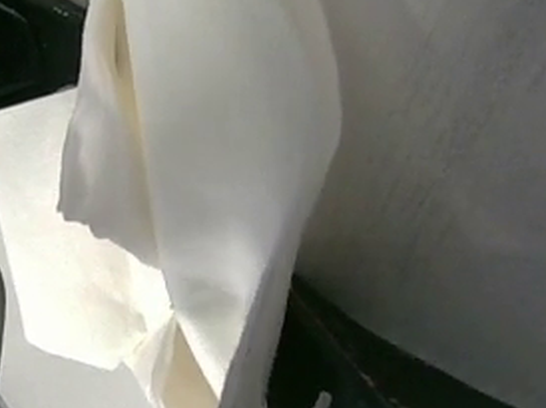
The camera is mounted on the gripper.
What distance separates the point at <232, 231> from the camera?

Roughly 13.8 centimeters.

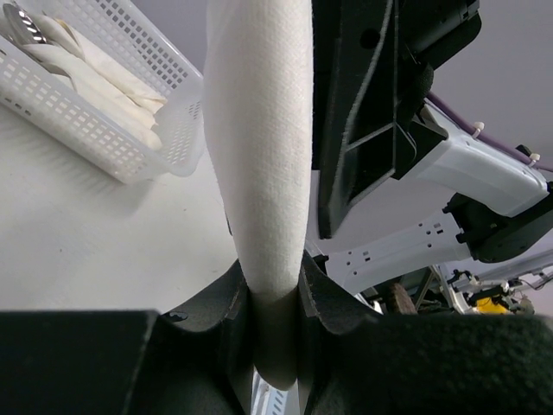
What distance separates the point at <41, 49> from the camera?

Roughly 44.1 centimeters.

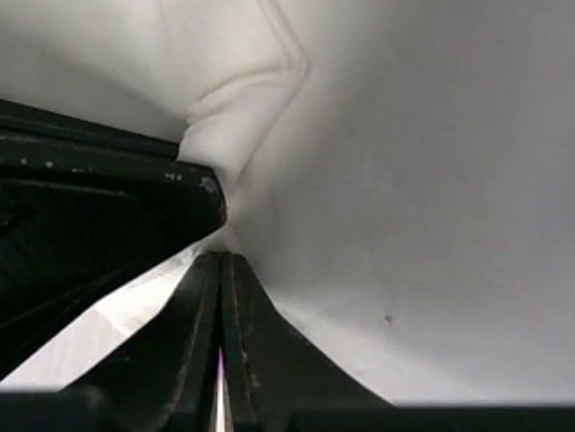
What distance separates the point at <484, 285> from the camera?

Roughly 13.1 centimeters.

